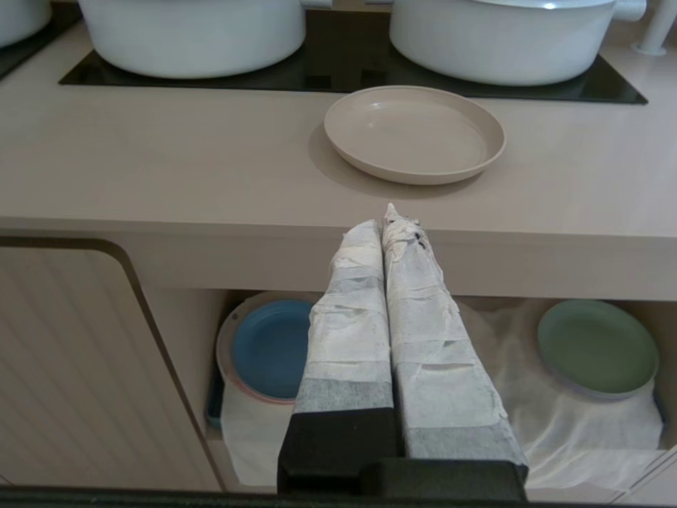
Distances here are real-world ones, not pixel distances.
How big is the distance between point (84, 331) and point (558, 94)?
66.4 cm

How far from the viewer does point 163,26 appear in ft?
1.825

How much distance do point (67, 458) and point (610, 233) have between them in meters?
0.869

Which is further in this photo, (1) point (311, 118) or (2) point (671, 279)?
(1) point (311, 118)

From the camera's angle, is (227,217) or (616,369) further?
(616,369)

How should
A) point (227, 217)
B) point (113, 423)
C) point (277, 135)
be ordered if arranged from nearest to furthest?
1. point (227, 217)
2. point (277, 135)
3. point (113, 423)

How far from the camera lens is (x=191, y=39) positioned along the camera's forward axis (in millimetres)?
568

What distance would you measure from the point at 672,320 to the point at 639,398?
14.2cm

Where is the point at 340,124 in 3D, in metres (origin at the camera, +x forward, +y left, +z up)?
(0.521, -0.003, 0.149)

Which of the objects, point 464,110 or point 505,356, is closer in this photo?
point 464,110

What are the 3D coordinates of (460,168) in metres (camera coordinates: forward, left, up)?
(0.476, -0.130, 0.091)

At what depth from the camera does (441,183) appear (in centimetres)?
44.4

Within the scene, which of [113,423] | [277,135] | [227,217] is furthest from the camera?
[113,423]

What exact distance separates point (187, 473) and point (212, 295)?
0.333m

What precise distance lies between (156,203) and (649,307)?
2.717 feet

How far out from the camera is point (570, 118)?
0.564 m

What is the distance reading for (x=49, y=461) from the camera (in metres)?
0.772

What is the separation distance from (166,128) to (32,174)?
144mm

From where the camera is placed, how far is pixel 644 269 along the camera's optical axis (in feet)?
1.434

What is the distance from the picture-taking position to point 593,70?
66.3 centimetres

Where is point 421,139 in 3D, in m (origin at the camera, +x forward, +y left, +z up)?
(0.517, -0.096, 0.132)

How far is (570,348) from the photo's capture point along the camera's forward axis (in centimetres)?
79.8

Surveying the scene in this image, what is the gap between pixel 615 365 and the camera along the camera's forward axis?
77.0 cm
